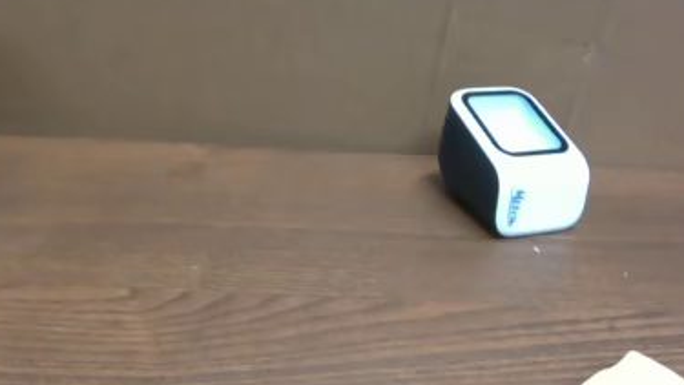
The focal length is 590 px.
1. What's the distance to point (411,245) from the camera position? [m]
~0.476 m
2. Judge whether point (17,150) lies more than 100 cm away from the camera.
no
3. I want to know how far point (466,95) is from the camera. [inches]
~21.3 in
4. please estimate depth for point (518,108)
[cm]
~54.2 cm
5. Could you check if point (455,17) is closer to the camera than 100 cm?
yes
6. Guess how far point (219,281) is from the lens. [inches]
~15.9 in
